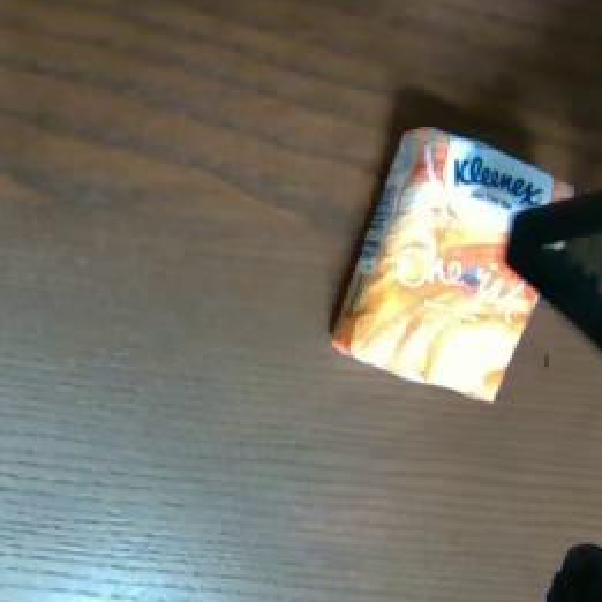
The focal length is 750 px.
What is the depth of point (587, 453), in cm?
27.4
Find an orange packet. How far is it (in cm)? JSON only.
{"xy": [439, 298], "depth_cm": 23.1}
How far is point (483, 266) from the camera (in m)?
0.230
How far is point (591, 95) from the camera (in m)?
0.256
